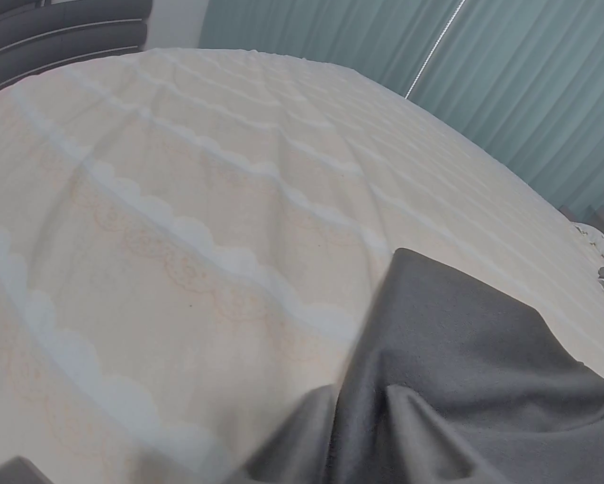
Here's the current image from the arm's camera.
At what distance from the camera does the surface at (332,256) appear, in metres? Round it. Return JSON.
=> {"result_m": 0.14}
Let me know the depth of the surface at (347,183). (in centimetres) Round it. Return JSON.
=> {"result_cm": 21}
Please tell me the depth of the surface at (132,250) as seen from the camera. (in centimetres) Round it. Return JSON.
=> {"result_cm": 11}
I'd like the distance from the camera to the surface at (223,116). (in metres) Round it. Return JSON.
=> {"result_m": 0.23}
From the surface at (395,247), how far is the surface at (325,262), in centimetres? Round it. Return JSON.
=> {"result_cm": 6}
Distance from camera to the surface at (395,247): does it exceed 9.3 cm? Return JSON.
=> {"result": true}
